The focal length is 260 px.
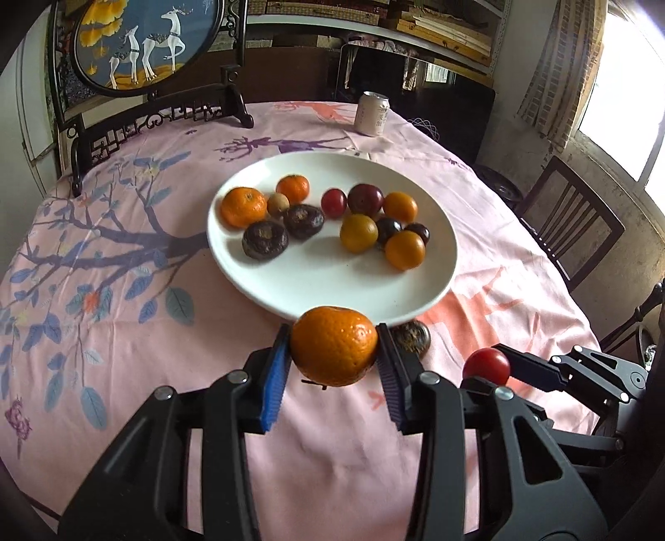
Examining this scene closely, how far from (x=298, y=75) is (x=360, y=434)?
1249 millimetres

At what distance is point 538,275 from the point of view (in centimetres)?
27.9

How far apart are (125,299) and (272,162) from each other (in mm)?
230

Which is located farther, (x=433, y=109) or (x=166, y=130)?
(x=433, y=109)

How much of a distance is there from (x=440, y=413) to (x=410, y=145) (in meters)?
0.526

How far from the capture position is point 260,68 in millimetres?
855

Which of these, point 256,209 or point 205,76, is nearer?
point 256,209

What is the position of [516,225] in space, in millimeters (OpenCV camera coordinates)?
(307, -64, 341)

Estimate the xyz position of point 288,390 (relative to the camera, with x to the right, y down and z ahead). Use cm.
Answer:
(-3.1, 9.0, 16.5)

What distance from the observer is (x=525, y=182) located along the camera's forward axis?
44.99 inches

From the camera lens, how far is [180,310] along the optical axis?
18.8 centimetres

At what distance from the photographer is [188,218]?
25.4cm

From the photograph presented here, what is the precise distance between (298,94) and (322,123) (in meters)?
0.693

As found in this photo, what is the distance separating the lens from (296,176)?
27.1 centimetres

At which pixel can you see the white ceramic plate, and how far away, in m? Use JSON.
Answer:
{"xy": [333, 287], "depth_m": 0.222}

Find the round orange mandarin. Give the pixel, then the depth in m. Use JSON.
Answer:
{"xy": [333, 346], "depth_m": 0.099}

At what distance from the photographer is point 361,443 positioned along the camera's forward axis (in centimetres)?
14.6

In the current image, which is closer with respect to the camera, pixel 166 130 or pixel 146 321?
pixel 146 321

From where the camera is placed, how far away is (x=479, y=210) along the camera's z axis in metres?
0.350
